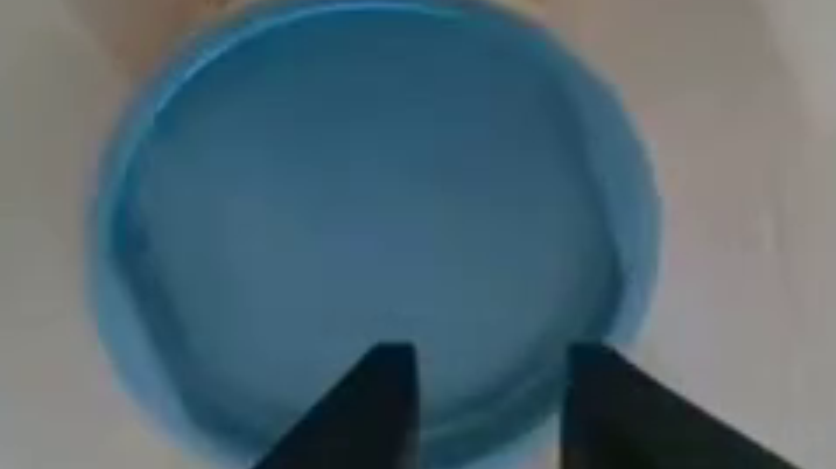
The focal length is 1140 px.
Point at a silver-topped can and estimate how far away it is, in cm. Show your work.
Location: (379, 229)
Edges: (169, 428), (557, 40)
Apparent span = √((557 - 169)² + (428 - 40)²) = 549 px
Actual span ≈ 6.8 cm
Distance from the camera = focal length · actual span / apparent span = 1140 · 6.8 / 549 = 14.1 cm
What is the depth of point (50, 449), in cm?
17.6
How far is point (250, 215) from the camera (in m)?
0.142
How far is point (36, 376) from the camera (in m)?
0.171
